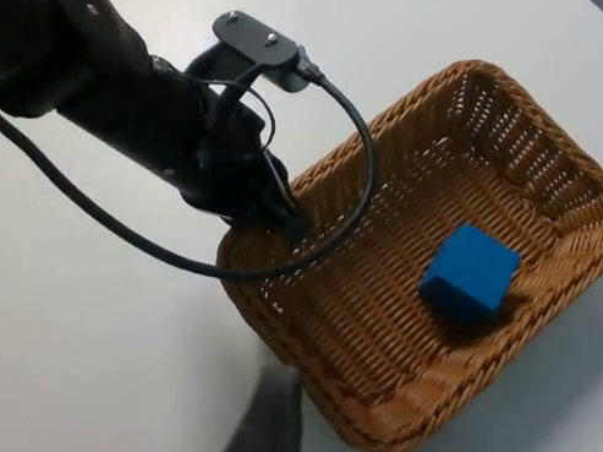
What would you say the width of the blue cube is? Roughly is fine. Say it as you would aloud.
six centimetres
Tell me the distance between the basket at (569, 148) and the blue cube at (471, 272). Roughly is fine. Say it as you would aloud.
fourteen centimetres
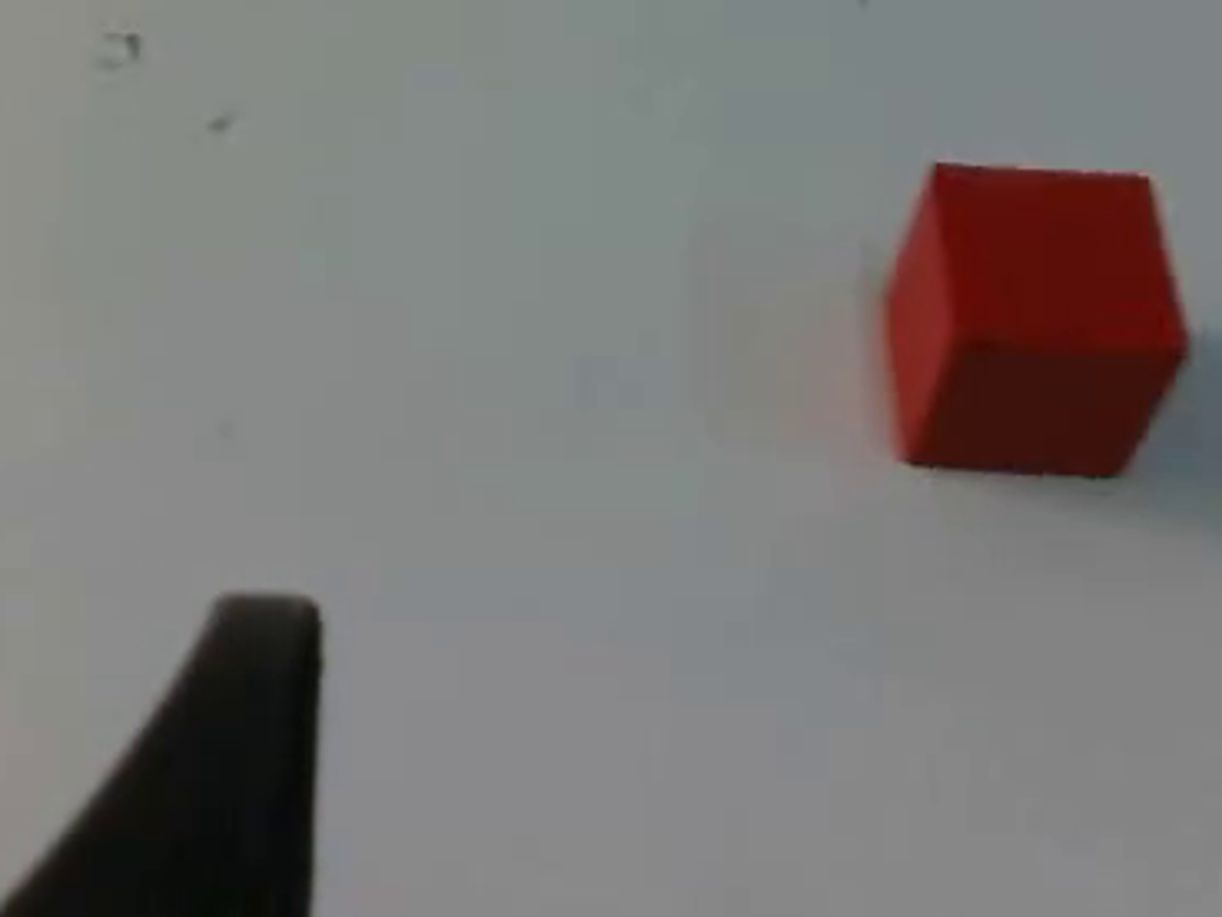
What would you say the width of the red cube is? Roughly is fine. Say it as you would aloud.
seven centimetres
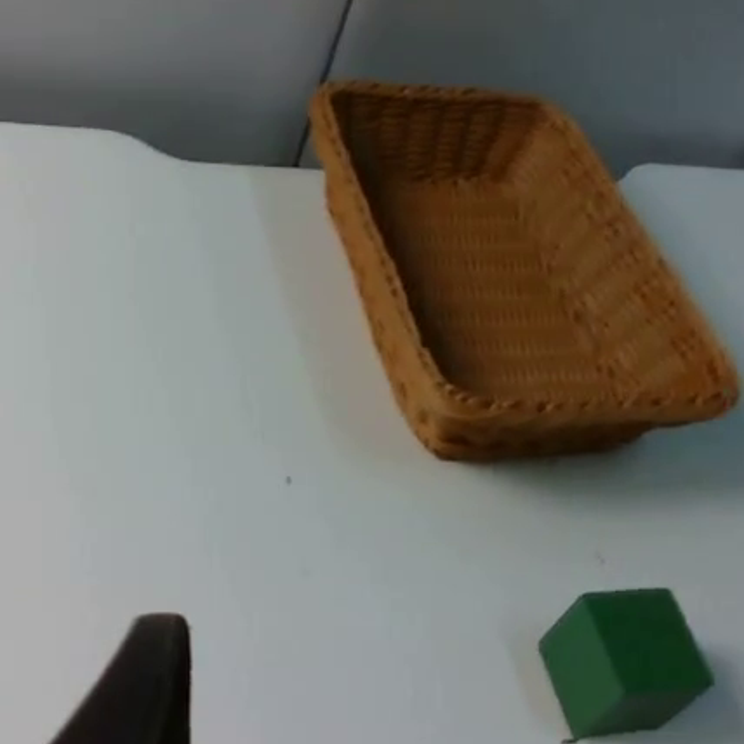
What would you say the width of the green cube is? Roughly is fine. Say it as you would aloud.
seven centimetres
